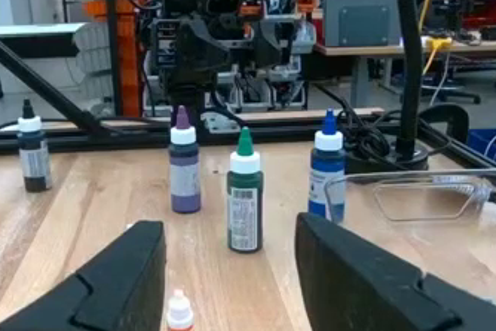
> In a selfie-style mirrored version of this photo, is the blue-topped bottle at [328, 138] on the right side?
no
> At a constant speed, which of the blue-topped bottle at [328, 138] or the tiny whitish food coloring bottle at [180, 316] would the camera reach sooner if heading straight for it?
the tiny whitish food coloring bottle
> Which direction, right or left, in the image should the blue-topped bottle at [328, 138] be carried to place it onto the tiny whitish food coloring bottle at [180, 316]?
left
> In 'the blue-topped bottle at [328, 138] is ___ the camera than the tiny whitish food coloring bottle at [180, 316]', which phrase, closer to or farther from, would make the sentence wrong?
closer to
